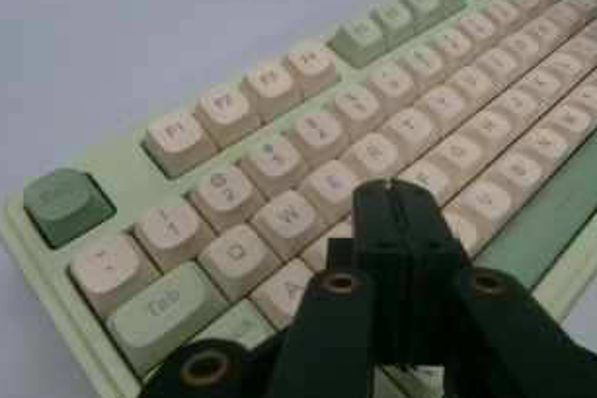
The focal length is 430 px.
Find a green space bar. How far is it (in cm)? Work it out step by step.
Location: (531, 240)
Endpoints: (548, 180), (588, 217)
Span in pixels = sqrt((588 - 548)^2 + (217 - 180)^2) = 54 px
Physical span: about 1.8 cm
Distance = focal length * physical span / span in pixels = 430 * 1.8 / 54 = 14.3 cm
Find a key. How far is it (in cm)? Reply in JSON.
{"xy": [180, 303], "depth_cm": 11.1}
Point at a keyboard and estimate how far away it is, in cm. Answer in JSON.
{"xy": [484, 90], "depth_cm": 16.9}
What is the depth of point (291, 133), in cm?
14.6
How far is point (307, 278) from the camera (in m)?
0.119
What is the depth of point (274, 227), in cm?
12.7
